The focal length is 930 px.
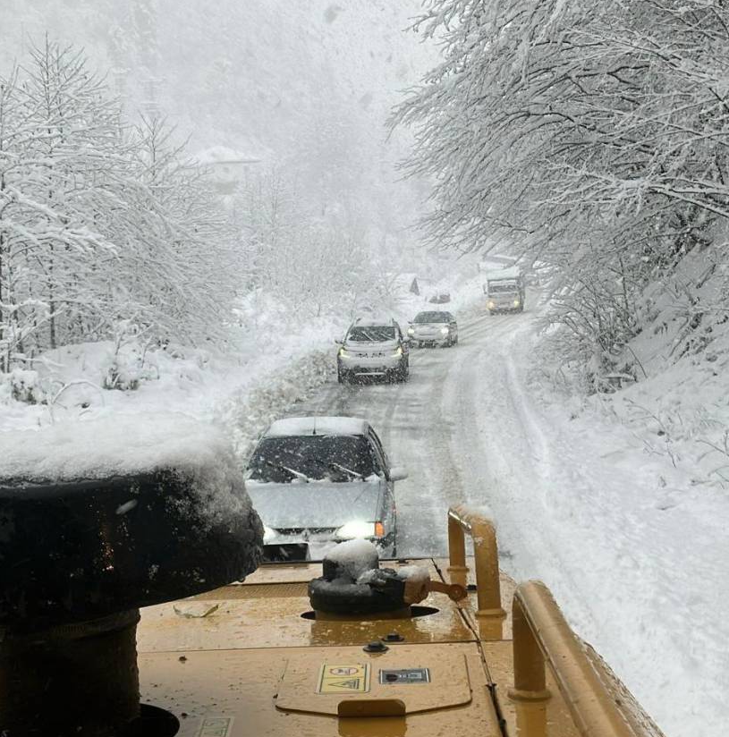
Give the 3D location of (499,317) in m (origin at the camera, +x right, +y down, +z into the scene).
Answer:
(7.64, -2.91, 52.69)

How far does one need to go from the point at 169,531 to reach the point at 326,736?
617 mm

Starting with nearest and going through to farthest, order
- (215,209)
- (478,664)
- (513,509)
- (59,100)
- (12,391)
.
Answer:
(478,664), (513,509), (12,391), (59,100), (215,209)

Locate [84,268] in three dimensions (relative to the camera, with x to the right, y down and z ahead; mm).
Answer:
(-6162, -2193, 20291)

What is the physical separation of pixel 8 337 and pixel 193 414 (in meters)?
3.73

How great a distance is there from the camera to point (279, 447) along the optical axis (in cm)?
966

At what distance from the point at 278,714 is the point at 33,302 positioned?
1582cm

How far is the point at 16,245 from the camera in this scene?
18588 mm

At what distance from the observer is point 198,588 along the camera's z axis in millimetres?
1901

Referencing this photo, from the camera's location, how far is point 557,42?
12.9m

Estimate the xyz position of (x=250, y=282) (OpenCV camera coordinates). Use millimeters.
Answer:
(-5943, -4473, 47993)

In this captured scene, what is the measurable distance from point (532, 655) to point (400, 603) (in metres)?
1.08

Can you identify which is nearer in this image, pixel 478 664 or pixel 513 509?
pixel 478 664

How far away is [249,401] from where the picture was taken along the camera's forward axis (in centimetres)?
1975

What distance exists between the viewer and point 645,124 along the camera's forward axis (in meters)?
13.1

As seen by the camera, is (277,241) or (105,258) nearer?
(105,258)

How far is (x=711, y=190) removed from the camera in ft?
39.0

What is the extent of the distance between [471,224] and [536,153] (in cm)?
249

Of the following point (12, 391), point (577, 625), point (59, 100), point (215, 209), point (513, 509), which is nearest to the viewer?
point (577, 625)

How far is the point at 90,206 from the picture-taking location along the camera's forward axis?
22094 mm

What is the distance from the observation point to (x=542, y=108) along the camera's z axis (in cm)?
1425

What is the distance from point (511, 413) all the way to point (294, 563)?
14170 millimetres

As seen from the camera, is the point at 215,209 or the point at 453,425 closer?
the point at 453,425
